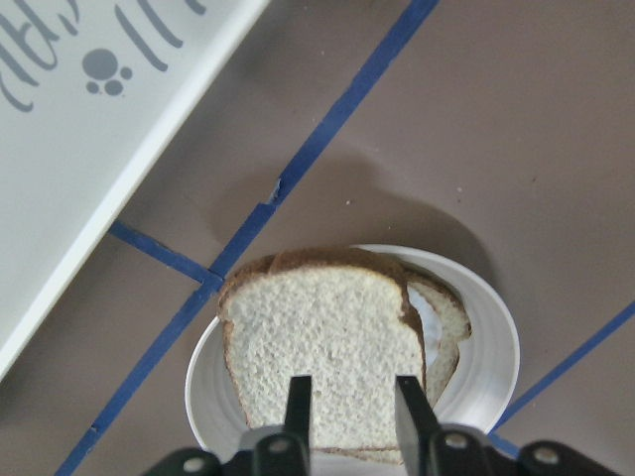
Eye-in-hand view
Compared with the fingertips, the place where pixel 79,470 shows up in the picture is lower.
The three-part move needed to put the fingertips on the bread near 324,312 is 0.9 cm to the left, 1.6 cm up and 6.0 cm forward.
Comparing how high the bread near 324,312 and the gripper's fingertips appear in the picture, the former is higher.
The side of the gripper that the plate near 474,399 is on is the right.
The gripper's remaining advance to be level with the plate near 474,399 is 13.7 cm.
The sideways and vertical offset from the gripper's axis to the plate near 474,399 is 9.0 cm to the right and 6.4 cm down.
